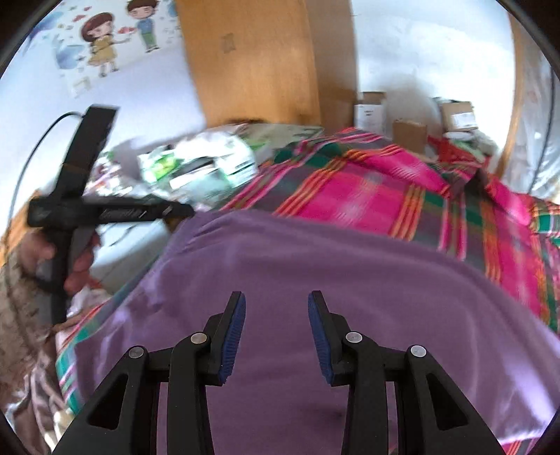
What's the camera depth reading for the spot at pixel 138,230 in centimeters? Return JSON. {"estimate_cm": 71.3}
What's the camera depth reading for the spot at pixel 146,249 in centimeters? Return JSON. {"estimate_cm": 76.8}
What's the camera depth reading for the spot at pixel 199,108 in centimeters? Return JSON. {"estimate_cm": 113.4}
What's the camera depth reading for the spot at pixel 125,299 in centimeters? Return JSON. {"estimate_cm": 21.1}
What's the camera depth reading for the spot at pixel 107,311 in centimeters? Return JSON. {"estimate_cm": 21.2}
What's the camera depth reading for the spot at pixel 178,138 in centimeters? Return JSON. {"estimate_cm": 113.2}
Can you tell how far the spot at pixel 126,140 is from the camera in centimeters? Return JSON. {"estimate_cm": 86.9}
